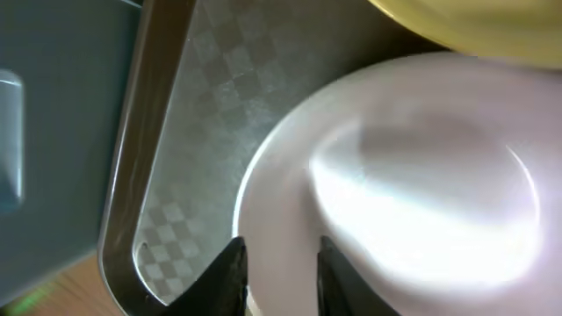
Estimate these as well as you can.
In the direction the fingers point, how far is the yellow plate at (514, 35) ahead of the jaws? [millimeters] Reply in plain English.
The yellow plate is 34 millimetres ahead.

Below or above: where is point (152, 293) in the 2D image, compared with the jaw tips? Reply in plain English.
Point (152, 293) appears below the jaw tips in the 2D image.

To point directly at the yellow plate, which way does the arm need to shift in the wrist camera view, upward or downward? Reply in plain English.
Up, in its own frame.

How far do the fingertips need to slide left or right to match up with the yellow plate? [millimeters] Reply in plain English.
For the yellow plate: 81 millimetres right.

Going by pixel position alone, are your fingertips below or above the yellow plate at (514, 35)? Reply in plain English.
In the photo, the fingertips are below the yellow plate at (514, 35).

